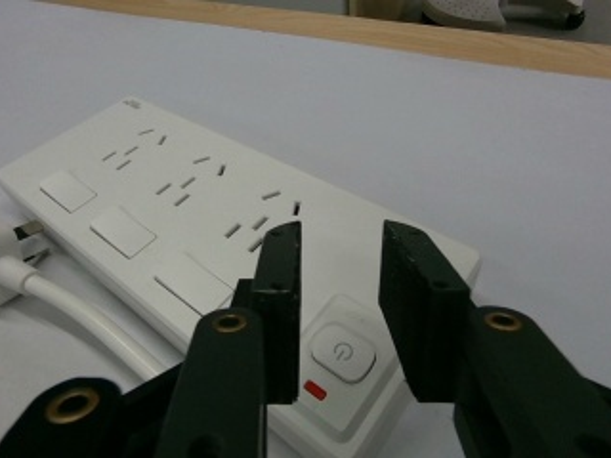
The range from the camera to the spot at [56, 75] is 0.326 metres.
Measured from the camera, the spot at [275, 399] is 0.078 metres away.
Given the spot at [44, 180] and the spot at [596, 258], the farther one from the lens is the spot at [44, 180].
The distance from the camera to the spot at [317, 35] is 0.367 metres.
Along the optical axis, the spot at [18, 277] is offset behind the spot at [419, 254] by 0.076 metres.
